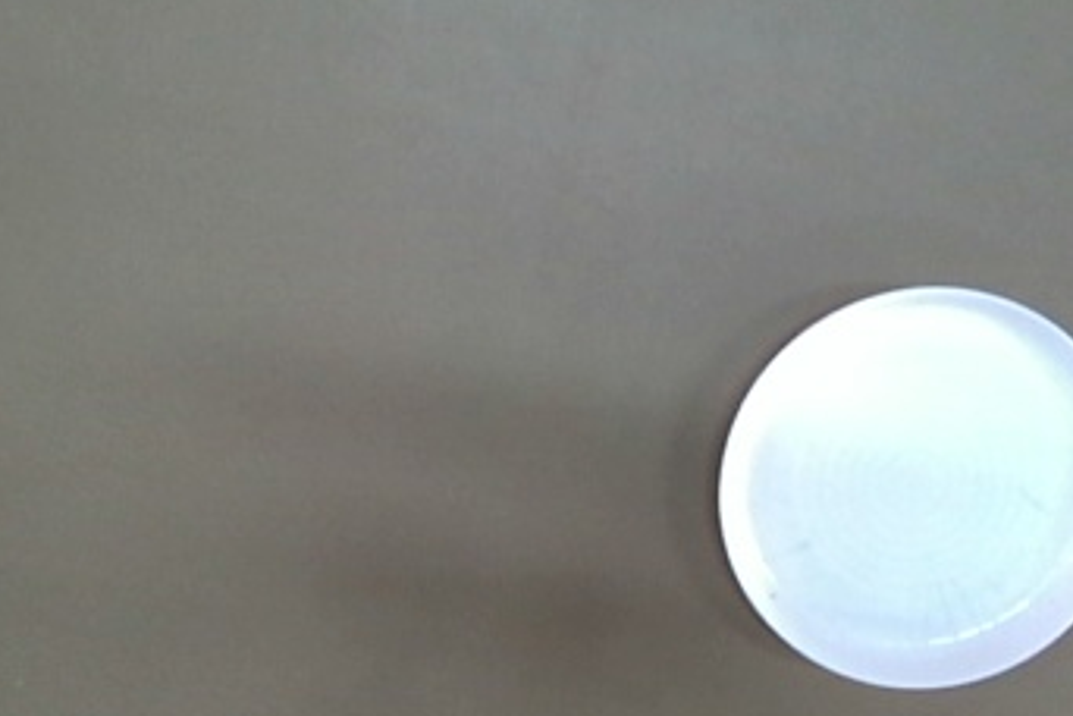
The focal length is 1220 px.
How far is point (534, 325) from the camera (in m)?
0.559
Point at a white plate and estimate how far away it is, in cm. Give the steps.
Location: (927, 456)
Opposite edges: (925, 290), (925, 686)
Size in the image = 686 - 290 = 396 px
Real size ≈ 18.5 cm
Depth = focal length * real size / size in the image = 1220 * 18.5 / 396 = 57.0 cm
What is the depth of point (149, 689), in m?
0.595
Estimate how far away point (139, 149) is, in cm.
55.2
